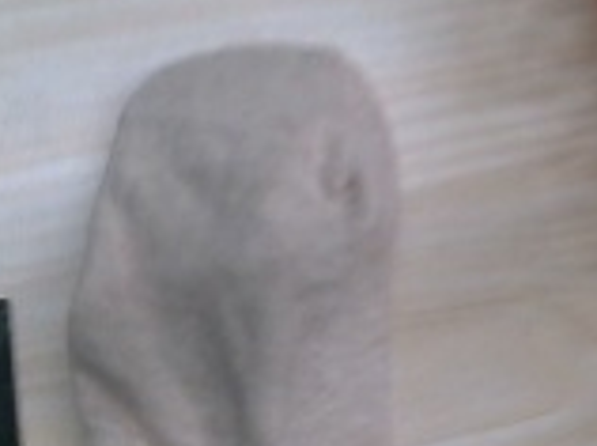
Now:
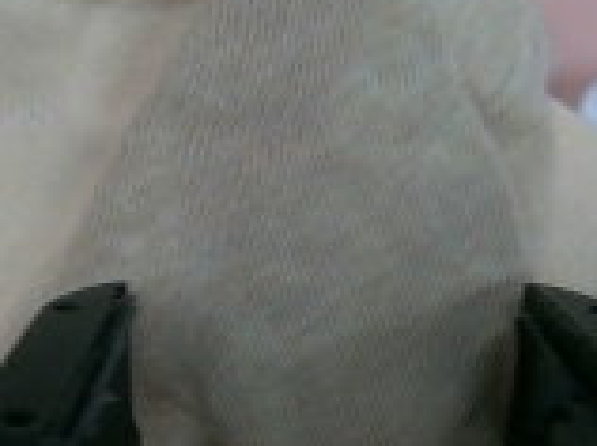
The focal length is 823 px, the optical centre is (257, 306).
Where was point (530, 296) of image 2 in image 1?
on the gripper
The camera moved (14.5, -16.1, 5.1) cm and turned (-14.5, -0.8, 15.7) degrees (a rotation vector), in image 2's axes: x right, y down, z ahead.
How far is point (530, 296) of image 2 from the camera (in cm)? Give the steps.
In image 1: it moves with the camera, so can't triangulate
Depth by eye ≈ 8.9 cm
